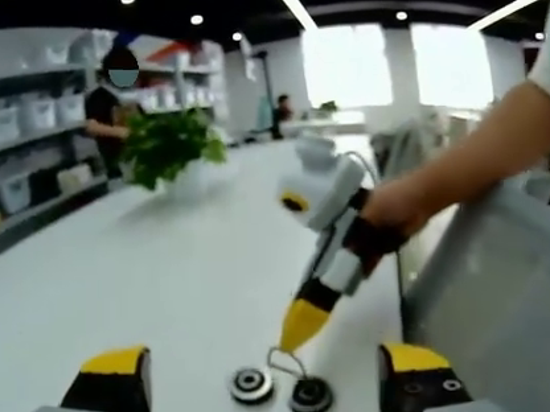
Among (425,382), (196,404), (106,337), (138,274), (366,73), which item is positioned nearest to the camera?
(425,382)

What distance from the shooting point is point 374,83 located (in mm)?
4458

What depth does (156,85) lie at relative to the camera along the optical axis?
3153 mm

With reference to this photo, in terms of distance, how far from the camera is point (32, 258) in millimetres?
590

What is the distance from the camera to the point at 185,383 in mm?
247

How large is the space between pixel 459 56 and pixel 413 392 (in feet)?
18.619

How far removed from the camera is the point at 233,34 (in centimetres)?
458.3

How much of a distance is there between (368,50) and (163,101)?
3606 mm

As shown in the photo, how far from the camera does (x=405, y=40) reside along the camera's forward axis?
4.042 meters

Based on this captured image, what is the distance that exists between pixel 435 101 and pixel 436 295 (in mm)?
5121

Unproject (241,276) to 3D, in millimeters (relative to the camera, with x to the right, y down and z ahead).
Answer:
(-54, 114, 442)

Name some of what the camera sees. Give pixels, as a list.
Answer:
- ring [275, 359]

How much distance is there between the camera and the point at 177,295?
405 millimetres

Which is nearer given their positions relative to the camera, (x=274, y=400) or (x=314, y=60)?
(x=274, y=400)

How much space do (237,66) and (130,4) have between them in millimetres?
2414

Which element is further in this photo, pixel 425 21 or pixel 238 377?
pixel 425 21

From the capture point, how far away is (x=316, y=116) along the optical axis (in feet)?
13.354

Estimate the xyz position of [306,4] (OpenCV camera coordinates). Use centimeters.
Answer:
(55.8, -330.7, 373.6)
